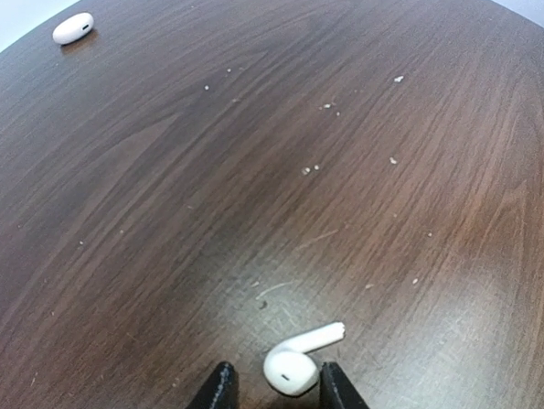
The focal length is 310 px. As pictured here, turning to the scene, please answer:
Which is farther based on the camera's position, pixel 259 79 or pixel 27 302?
pixel 259 79

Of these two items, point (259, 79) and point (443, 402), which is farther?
point (259, 79)

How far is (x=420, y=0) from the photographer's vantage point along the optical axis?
0.902 ft

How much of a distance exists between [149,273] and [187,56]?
0.544ft

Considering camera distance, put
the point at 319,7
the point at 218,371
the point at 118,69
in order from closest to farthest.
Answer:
the point at 218,371
the point at 118,69
the point at 319,7

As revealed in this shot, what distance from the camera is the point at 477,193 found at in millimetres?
131

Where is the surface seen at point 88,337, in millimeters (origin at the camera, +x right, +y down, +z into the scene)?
(-75, 53, 102)

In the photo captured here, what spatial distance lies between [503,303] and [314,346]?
8.4 cm

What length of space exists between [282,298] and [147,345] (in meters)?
0.055

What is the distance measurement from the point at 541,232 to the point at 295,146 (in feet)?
0.452

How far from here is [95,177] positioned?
147mm

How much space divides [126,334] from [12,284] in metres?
0.078

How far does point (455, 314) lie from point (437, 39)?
23.2 cm

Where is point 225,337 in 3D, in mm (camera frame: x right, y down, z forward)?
(-17, 47, 103)

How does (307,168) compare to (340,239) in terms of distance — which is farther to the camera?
(307,168)

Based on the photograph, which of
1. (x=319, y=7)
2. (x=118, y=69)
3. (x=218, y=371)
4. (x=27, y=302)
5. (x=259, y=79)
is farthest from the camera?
(x=319, y=7)

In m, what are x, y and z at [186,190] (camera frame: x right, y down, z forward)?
(-0.040, -0.006, 0.138)

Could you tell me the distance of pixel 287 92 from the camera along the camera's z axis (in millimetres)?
174

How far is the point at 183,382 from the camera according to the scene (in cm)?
9.4

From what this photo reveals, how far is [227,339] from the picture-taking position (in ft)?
0.336

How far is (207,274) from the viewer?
0.116 metres

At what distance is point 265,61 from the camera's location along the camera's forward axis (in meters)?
0.195

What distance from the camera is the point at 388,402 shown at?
0.086 meters
